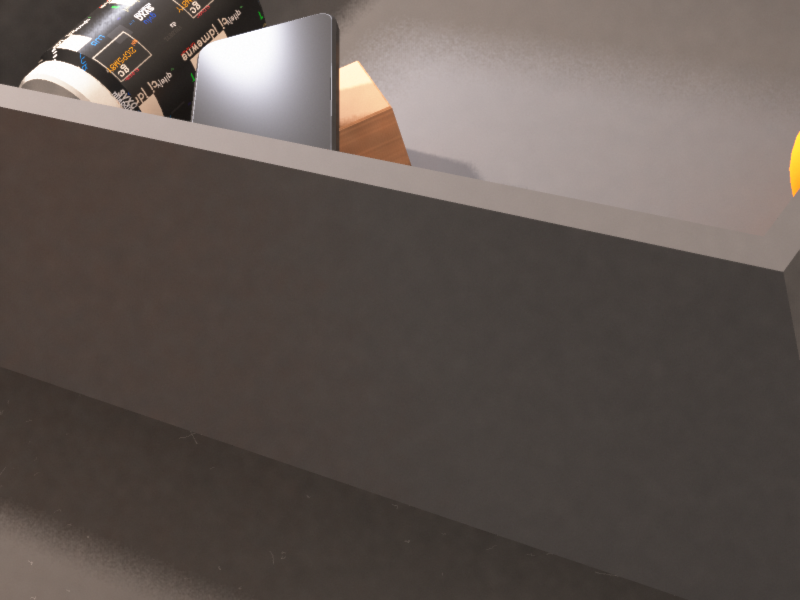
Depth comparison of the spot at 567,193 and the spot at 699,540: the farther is the spot at 567,193.
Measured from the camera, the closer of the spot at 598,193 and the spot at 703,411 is the spot at 703,411.
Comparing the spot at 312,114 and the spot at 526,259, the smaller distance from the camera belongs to the spot at 526,259.
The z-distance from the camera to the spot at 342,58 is one hundred centimetres.
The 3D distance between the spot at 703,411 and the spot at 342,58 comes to forty-seven centimetres.
